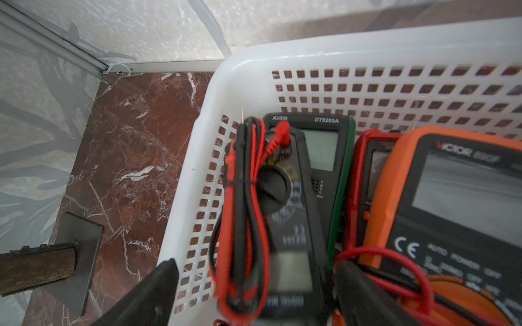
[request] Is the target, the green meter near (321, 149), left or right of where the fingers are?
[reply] Right
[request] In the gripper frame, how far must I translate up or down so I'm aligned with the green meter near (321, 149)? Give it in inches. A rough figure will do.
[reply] 1 inch up
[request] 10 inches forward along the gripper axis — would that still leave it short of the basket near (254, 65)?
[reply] No
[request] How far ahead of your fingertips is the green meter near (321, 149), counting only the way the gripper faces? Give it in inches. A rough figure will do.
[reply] Around 3 inches
